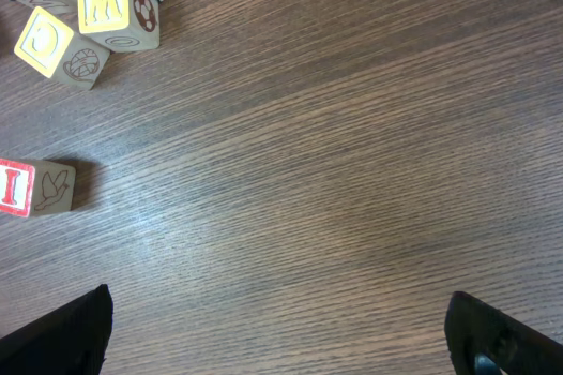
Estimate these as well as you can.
Along the gripper's pointing direction, the red drawing at (55, 186) lies ahead of the fingertips by 11.3 centimeters.
Expressed in the hand's own frame, the displacement to the yellow block at (45, 38) is 12.8 centimeters to the left, 6.4 centimeters up and 12.9 centimeters forward.
Along the tool axis, the cube at (31, 183) sits beyond the tool tip by 10.0 centimeters.
